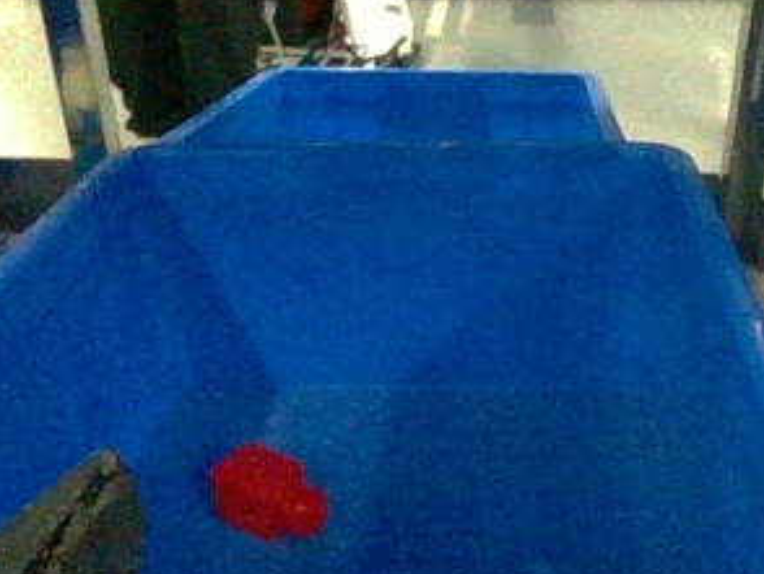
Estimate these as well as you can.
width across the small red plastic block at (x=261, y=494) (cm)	5.6
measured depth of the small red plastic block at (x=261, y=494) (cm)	53.6
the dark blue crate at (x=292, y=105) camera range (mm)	1049
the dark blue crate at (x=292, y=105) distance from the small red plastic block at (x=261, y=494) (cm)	58.8
